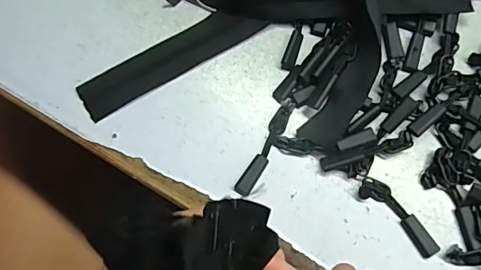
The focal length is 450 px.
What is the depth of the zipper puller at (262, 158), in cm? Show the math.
Opposite edges: (292, 100), (240, 194)
True span: about 6.3 cm
Apparent span = sqrt((292 - 240)^2 + (194 - 100)^2) = 107 px
Distance = focal length * true span / apparent span = 450 * 6.3 / 107 = 26.5 cm
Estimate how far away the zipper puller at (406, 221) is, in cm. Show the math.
Opposite edges: (362, 179), (438, 251)
True span: about 5.8 cm
Apparent span = sqrt((438 - 362)^2 + (251 - 179)^2) = 105 px
Distance = focal length * true span / apparent span = 450 * 5.8 / 105 = 24.9 cm
